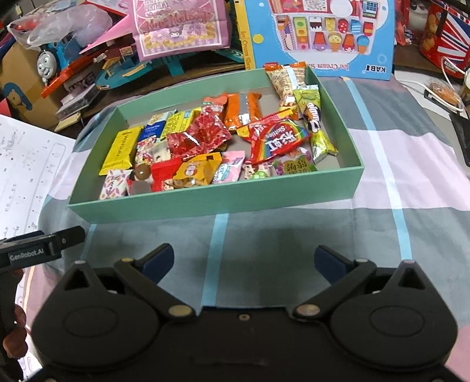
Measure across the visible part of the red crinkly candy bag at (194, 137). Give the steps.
Actual span ≈ 8.1 cm
Opposite edges: (171, 154), (221, 119)
Span in pixels = sqrt((221 - 171)^2 + (154 - 119)^2) = 61 px
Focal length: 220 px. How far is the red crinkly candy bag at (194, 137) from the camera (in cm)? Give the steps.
Distance = focal length * actual span / span in pixels = 220 * 8.1 / 61 = 29.2 cm
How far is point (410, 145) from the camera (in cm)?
24.9
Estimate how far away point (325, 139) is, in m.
0.25
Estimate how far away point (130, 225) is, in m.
0.26
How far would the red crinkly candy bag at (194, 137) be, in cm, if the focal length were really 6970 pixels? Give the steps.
Distance = focal length * actual span / span in pixels = 6970 * 8.1 / 61 = 925.5 cm
